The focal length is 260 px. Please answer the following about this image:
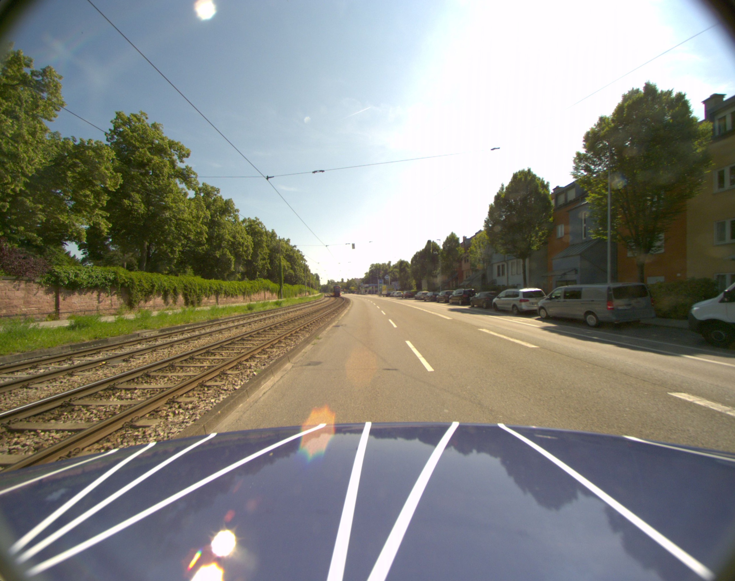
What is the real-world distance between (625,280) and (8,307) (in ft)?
114

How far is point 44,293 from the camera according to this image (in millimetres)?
12583

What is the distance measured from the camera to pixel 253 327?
12.5m

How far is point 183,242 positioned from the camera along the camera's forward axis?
30805mm

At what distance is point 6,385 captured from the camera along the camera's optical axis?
5089 millimetres

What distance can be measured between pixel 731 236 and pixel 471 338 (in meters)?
15.9

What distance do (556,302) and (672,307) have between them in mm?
4379

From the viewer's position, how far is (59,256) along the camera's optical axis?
47.2m

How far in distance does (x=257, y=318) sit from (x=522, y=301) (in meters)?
17.3

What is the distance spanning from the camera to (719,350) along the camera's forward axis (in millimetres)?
7244

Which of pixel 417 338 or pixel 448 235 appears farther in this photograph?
pixel 448 235

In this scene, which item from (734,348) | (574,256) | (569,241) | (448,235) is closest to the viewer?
(734,348)

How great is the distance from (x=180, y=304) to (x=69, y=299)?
8.60 metres

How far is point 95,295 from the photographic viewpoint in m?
15.1

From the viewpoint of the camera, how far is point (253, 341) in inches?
365

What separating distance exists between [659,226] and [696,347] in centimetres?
1269

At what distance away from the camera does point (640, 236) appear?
1450 cm

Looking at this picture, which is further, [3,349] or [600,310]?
[600,310]

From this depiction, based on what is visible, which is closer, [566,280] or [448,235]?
[566,280]

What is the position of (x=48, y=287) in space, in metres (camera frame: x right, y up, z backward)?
(-15.66, 0.31, -12.60)

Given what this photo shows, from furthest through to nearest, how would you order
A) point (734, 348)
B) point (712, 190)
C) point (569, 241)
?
point (569, 241), point (712, 190), point (734, 348)

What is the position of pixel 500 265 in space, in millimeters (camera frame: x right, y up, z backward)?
(17628, 3677, -34551)

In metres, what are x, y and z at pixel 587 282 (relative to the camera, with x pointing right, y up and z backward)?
(15.91, 0.82, -18.75)
